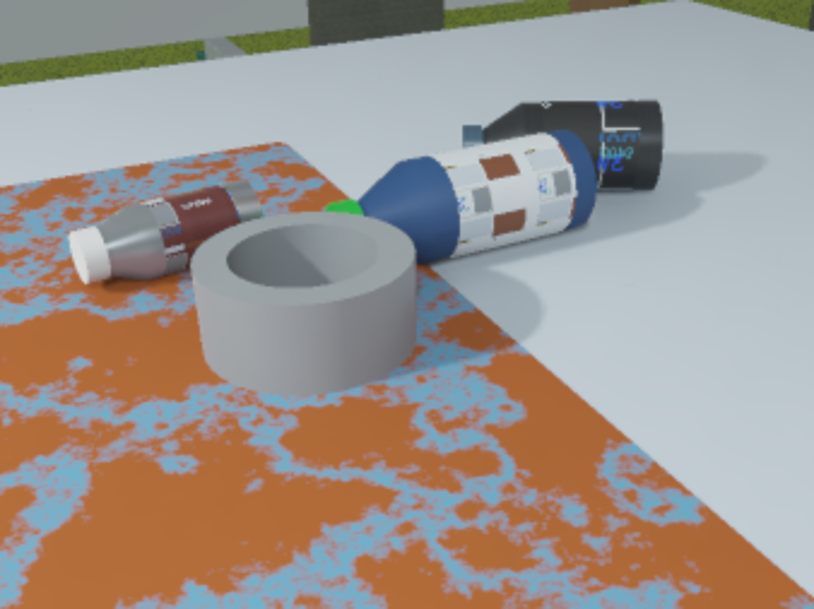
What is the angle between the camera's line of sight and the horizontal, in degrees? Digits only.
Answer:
27
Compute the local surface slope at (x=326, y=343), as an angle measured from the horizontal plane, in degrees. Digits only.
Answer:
90
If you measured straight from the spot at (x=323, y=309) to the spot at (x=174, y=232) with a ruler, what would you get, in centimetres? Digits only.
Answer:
16
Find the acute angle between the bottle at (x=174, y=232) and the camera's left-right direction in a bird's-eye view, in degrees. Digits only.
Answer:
33
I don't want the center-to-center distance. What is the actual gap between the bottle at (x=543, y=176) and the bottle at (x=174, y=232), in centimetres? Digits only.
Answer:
4
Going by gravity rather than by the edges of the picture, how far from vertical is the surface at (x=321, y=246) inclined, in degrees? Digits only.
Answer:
0
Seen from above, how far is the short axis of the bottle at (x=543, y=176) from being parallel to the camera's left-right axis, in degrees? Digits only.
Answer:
64
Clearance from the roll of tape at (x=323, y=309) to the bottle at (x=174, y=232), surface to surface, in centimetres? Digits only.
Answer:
5
